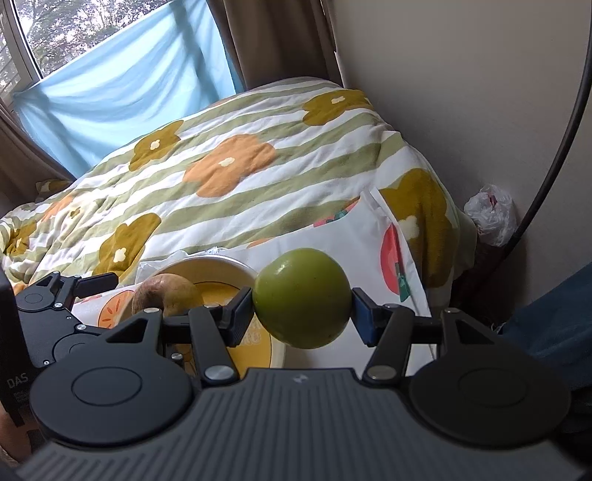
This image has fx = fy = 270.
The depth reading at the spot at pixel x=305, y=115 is 87 cm.
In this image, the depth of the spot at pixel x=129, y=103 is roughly 120 cm.
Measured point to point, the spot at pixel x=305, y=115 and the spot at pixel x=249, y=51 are 58 cm apart.
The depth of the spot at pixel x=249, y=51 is 110 cm.
